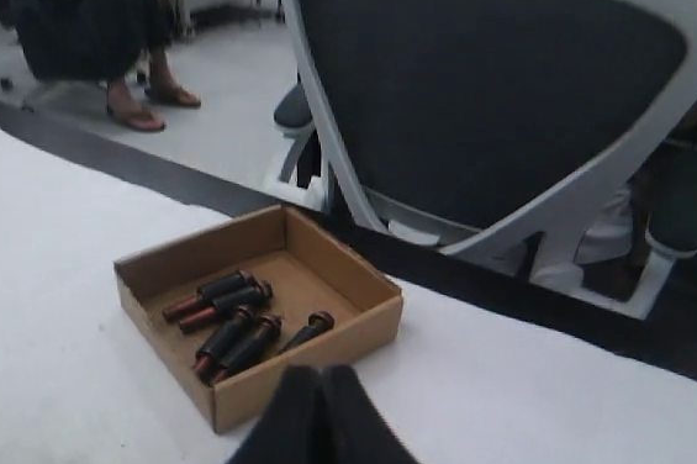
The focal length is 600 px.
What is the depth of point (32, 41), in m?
2.278
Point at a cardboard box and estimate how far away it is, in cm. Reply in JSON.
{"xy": [313, 273], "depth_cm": 51.6}
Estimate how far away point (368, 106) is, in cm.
75.4
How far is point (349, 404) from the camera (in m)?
0.098
